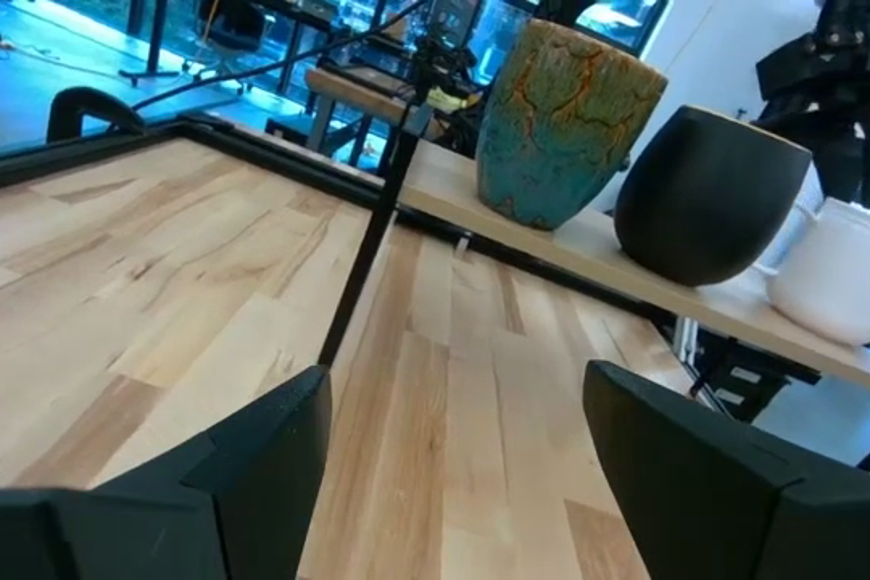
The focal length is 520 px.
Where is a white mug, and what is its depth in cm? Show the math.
Pixel: (845, 281)
Edge pixels: (814, 330), (868, 213)
Span in pixels = √((868 − 814)² + (330 − 213)²) = 129 px
Physical span ≈ 8.8 cm
Distance = focal length × physical span ÷ span in pixels = 520 × 8.8 ÷ 129 = 35.5 cm
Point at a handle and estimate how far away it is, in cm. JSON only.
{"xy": [774, 273], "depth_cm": 39.8}
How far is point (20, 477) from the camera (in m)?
0.233
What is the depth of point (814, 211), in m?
0.377
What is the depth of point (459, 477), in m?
0.339
